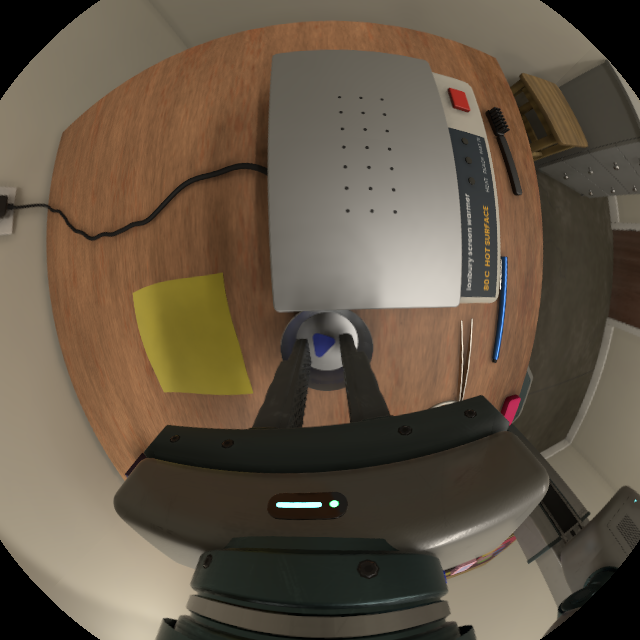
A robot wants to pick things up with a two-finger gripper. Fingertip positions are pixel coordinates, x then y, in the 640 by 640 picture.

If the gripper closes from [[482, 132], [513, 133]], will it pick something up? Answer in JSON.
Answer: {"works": true}

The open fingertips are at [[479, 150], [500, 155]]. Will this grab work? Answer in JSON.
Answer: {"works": false, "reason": "misses"}

